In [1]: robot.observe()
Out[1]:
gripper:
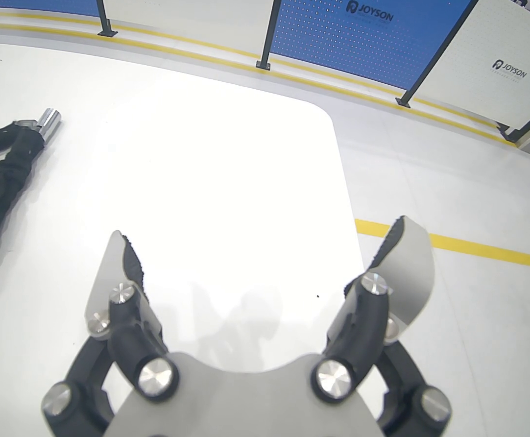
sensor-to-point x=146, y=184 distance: 10.0 inches
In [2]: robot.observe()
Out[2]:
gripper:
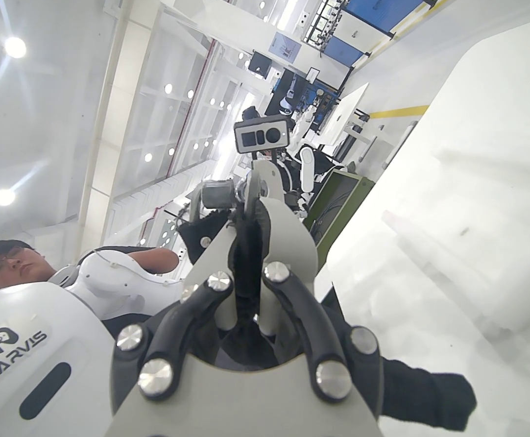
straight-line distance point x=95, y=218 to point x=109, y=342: 195.6 inches
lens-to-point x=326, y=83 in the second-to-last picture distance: 87.8 inches
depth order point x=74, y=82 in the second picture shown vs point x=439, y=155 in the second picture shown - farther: point x=74, y=82 in the second picture shown
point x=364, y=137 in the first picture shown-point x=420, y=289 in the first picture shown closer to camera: point x=420, y=289 in the first picture shown
